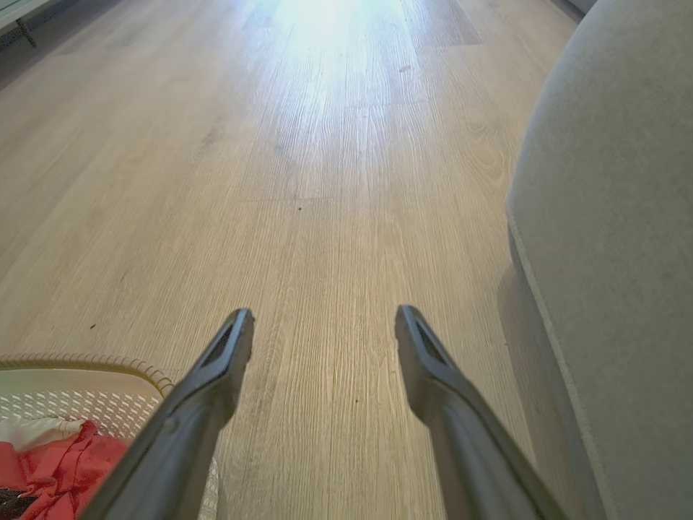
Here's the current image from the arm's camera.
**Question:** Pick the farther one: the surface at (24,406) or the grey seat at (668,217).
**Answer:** surface at (24,406)

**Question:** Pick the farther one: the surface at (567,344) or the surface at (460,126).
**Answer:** surface at (460,126)

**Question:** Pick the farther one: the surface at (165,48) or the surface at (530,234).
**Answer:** surface at (165,48)

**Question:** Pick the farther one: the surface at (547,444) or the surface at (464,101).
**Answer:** surface at (464,101)

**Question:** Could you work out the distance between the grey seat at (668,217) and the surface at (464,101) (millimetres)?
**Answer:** 682

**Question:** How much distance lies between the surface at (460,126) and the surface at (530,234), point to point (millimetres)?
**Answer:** 465

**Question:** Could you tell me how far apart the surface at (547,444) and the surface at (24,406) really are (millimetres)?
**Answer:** 480

